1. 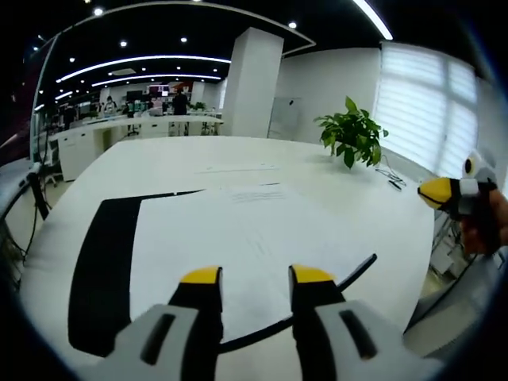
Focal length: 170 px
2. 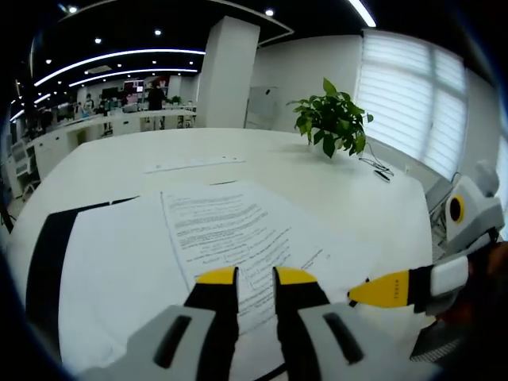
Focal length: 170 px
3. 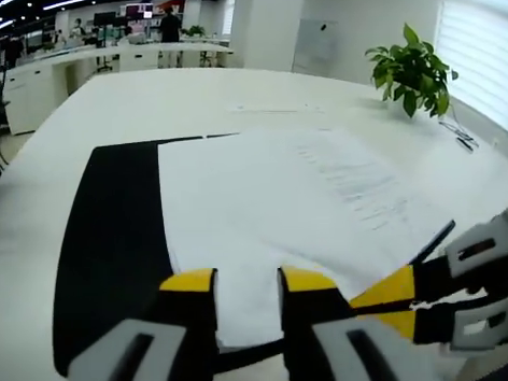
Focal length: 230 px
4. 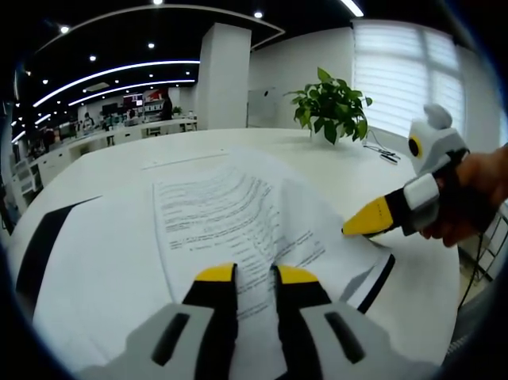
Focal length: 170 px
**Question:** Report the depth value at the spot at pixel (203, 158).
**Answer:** 403 mm

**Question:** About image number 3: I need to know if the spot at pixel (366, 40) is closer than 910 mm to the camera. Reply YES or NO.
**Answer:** NO

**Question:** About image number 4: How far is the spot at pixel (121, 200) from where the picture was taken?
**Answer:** 191 mm

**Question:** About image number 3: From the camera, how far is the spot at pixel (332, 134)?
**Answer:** 415 mm

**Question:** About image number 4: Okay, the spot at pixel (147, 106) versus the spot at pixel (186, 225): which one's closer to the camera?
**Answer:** The spot at pixel (186, 225)

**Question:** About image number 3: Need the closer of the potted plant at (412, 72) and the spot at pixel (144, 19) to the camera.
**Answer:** The potted plant at (412, 72)

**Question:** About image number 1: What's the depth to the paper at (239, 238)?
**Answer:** 243 mm

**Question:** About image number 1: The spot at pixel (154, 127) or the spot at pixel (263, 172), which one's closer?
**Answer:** The spot at pixel (263, 172)

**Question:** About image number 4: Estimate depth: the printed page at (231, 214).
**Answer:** 180 mm

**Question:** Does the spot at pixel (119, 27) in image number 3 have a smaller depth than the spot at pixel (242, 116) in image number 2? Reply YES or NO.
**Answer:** NO

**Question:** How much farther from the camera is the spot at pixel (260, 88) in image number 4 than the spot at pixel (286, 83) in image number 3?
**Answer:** 2443 mm

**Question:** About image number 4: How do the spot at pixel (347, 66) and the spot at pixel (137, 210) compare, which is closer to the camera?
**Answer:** The spot at pixel (137, 210)

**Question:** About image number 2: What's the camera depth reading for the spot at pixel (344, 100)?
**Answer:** 640 mm

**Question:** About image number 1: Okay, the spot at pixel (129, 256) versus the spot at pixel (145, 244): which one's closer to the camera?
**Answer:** The spot at pixel (129, 256)

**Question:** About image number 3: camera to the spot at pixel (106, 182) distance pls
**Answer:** 235 mm

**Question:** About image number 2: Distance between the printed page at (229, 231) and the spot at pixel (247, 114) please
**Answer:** 3942 mm

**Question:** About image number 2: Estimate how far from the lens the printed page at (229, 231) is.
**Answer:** 215 mm

